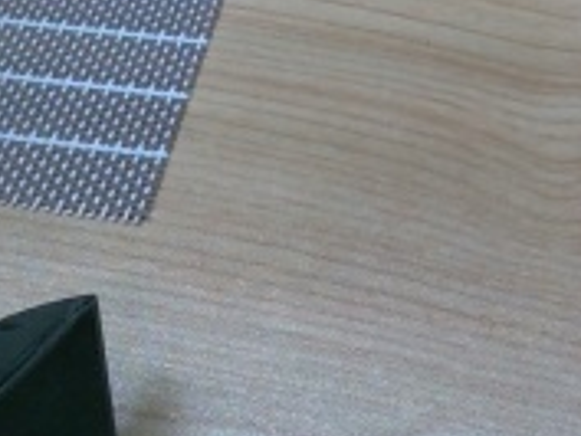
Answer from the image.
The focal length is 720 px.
| depth difference (the surface at (x=73, y=191) farther than the surface at (x=359, y=434)) (m) | 0.027 |
| 3D dist the surface at (x=73, y=191) to the surface at (x=320, y=175) (m) | 0.040 |
| depth at the surface at (x=198, y=240) (m) | 0.115 |
| the surface at (x=185, y=165) observed depth (m) | 0.122 |
| the surface at (x=402, y=368) camera depth (m) | 0.100 |
| the surface at (x=359, y=434) → the surface at (x=402, y=368) length (m) | 0.011 |
